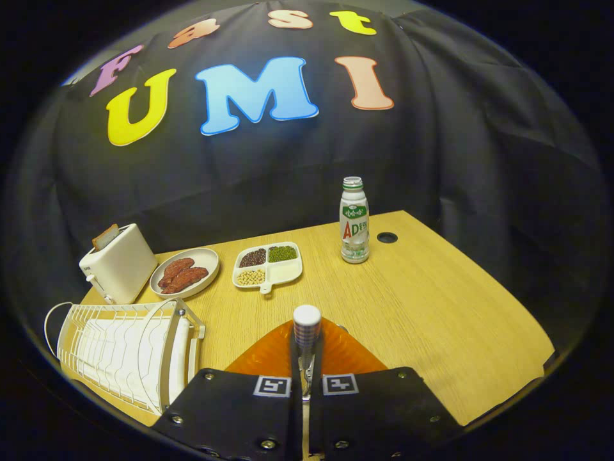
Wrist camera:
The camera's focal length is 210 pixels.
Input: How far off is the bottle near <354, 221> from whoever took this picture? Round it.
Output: ~38 cm
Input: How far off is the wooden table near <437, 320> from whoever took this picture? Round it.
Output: ~25 cm
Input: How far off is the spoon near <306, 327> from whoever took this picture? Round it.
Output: ~9 cm
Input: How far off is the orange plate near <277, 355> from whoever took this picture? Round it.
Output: ~9 cm
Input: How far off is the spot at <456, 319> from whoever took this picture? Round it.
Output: ~24 cm
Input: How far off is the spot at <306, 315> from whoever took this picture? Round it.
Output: ~10 cm
